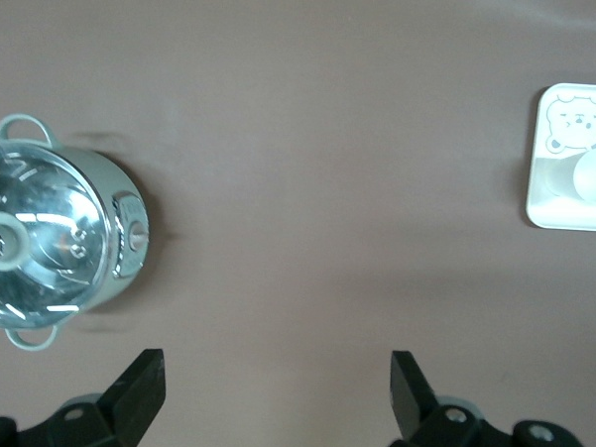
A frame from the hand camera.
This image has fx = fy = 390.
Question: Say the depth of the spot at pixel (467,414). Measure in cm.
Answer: Estimated at 10.6 cm.

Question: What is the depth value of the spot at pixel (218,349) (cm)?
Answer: Roughly 63.8 cm from the viewpoint.

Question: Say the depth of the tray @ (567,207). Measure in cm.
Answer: 59.2 cm or so.

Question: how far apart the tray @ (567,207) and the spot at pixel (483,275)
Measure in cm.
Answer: It comes to 16.5 cm.

